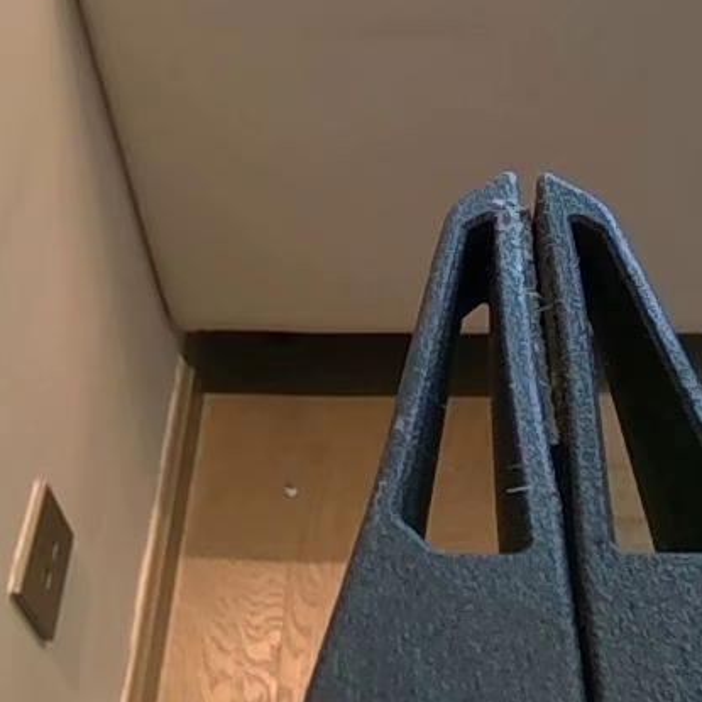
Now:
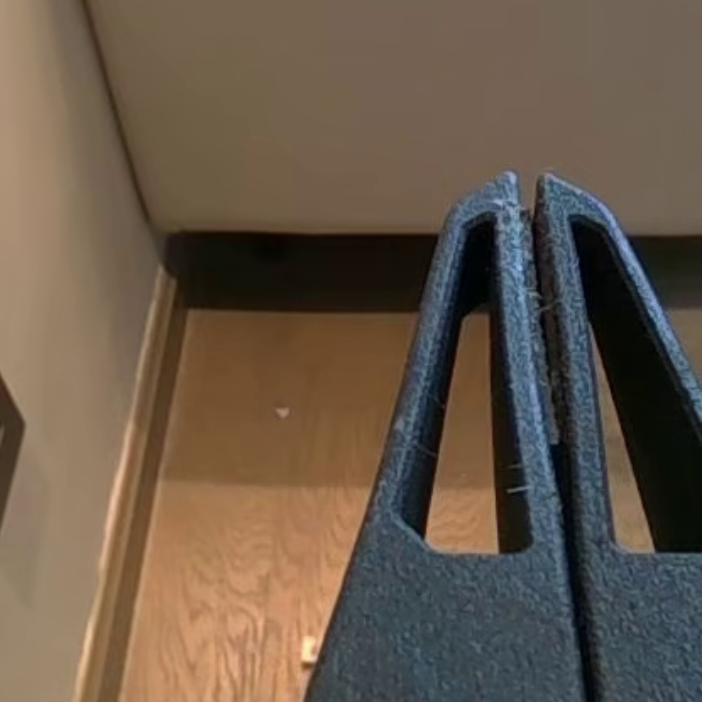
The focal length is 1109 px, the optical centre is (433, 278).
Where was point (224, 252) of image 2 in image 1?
[237, 341]
